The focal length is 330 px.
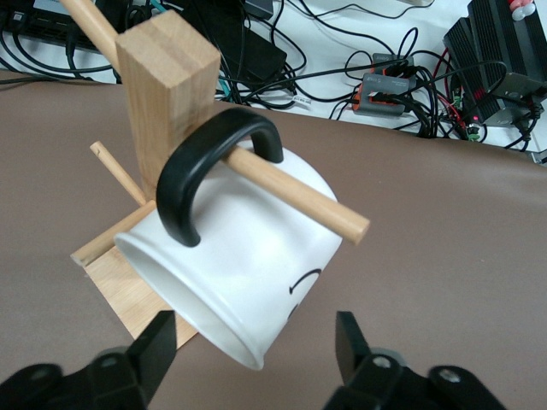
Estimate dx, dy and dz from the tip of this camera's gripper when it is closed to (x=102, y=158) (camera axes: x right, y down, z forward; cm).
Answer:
(-14.6, -10.7, 13.2)

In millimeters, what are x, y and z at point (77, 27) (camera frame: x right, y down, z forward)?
(-288, -262, 476)

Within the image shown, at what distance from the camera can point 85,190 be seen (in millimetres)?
421

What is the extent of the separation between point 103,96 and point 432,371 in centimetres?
52.4

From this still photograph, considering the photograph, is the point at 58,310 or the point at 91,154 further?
the point at 91,154

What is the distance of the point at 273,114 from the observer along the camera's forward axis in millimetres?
546

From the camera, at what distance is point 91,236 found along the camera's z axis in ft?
1.323

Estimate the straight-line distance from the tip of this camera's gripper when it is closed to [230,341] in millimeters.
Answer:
19

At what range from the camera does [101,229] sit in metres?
0.409

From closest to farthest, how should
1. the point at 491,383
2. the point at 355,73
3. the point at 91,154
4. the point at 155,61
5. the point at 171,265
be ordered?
the point at 155,61
the point at 171,265
the point at 91,154
the point at 491,383
the point at 355,73

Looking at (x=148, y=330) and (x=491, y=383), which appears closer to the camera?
(x=148, y=330)

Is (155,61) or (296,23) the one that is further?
(296,23)

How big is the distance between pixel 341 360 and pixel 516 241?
23.39 inches

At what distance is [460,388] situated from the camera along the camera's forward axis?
0.095m

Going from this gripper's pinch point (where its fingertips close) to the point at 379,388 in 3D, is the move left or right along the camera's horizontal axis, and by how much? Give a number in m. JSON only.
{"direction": "right", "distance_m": 0.040}

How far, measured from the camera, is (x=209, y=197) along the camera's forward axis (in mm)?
146

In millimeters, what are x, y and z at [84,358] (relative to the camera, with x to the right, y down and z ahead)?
(-207, 162, 354)

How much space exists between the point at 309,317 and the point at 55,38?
538mm

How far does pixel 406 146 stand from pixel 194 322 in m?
0.527

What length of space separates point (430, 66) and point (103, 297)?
764 millimetres

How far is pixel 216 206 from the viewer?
0.473ft

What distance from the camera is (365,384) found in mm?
96

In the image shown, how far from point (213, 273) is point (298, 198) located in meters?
0.047

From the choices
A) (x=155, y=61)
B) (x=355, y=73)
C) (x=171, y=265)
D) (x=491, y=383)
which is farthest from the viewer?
(x=355, y=73)

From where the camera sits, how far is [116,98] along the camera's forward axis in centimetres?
48.0

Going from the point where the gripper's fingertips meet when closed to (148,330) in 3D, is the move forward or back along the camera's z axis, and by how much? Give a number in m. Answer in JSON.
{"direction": "back", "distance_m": 0.032}

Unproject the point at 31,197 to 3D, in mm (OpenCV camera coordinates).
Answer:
(-300, -13, 401)
